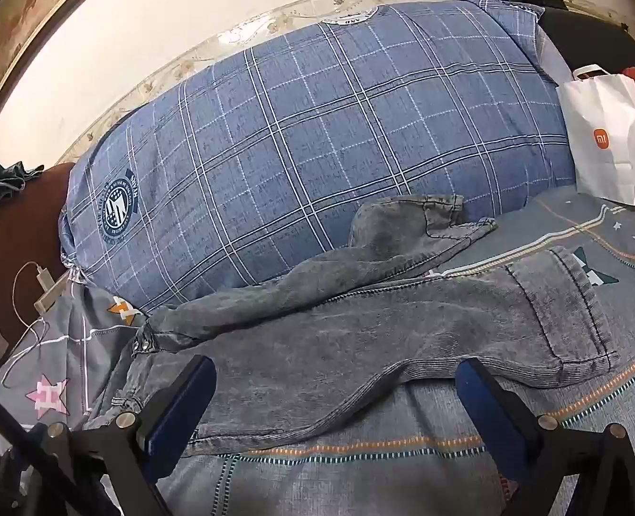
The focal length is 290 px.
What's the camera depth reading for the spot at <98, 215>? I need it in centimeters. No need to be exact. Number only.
53

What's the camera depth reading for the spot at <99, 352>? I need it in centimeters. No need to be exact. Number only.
42

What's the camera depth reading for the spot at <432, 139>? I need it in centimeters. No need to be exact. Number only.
44

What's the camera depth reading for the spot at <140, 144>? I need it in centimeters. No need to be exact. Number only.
50

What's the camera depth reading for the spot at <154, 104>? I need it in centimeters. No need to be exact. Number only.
50

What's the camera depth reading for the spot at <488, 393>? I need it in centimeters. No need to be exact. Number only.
8

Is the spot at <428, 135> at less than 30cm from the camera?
no

